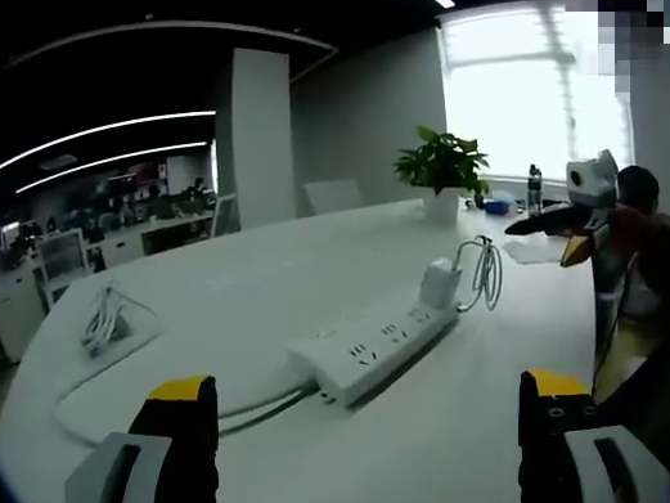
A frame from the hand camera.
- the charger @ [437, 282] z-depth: 1.0 feet.
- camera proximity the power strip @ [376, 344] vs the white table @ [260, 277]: The power strip.
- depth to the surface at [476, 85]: 6.2 feet.
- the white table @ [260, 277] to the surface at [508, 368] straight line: 1.5 feet.
